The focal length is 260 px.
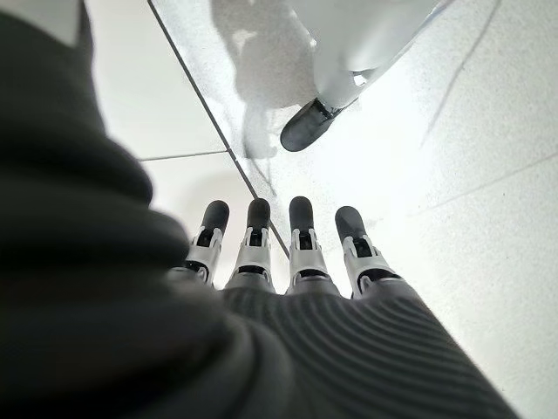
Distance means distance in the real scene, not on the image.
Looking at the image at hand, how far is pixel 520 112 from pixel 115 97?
2.048 ft

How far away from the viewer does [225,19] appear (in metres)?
0.51

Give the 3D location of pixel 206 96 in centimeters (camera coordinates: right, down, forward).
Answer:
(-10.7, -24.1, 54.3)

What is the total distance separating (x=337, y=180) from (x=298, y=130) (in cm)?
13.0

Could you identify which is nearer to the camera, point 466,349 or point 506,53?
point 506,53

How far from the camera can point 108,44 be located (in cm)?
29.3

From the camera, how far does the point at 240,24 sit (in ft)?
1.65

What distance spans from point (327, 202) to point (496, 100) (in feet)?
1.09

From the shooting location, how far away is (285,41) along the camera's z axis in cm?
49.4

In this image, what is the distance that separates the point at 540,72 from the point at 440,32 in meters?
0.18

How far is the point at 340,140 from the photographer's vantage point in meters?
0.51

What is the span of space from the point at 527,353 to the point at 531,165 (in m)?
0.39

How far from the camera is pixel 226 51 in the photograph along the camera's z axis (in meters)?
0.52

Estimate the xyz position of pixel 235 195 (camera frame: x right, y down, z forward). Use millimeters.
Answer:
(-36, -26, 431)

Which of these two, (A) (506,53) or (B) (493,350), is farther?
(B) (493,350)

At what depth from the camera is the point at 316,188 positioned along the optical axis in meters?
0.54

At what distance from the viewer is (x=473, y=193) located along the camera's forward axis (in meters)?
0.48

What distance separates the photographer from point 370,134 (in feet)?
1.64

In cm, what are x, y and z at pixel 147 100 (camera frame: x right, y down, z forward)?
(-13.4, -13.6, 31.9)

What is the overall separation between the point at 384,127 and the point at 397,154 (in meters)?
0.06
